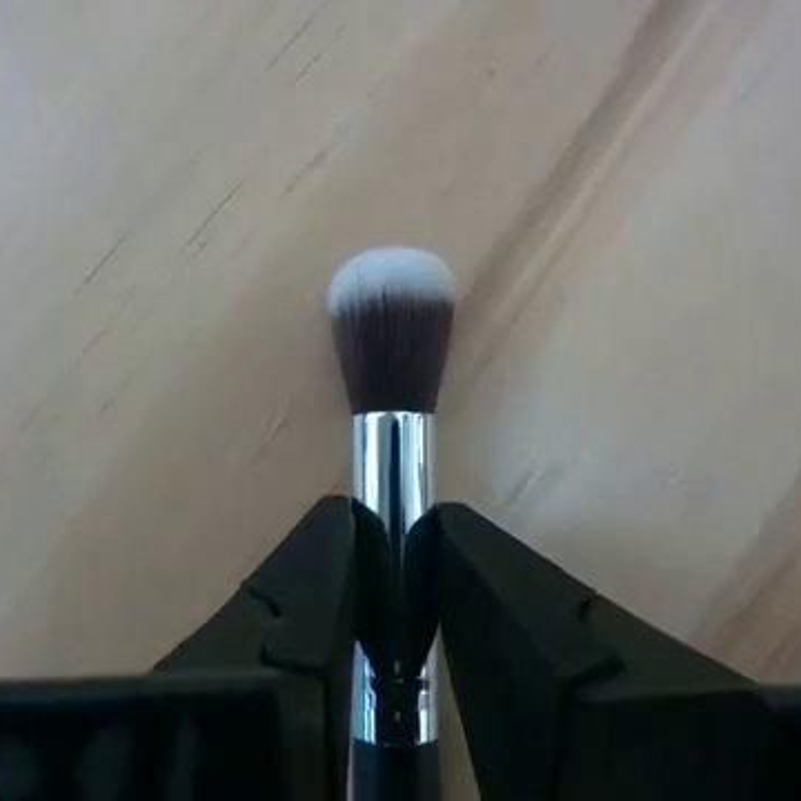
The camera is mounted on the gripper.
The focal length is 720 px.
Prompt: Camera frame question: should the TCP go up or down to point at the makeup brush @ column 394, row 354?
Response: Up.

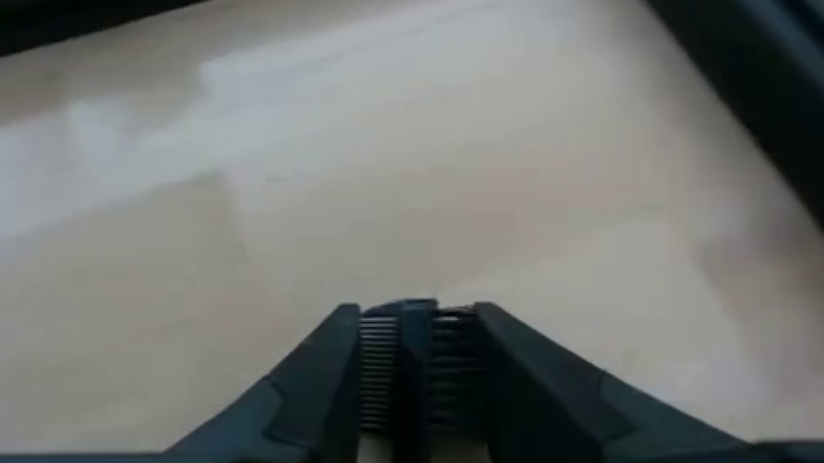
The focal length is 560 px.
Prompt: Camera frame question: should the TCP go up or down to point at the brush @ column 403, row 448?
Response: Down.

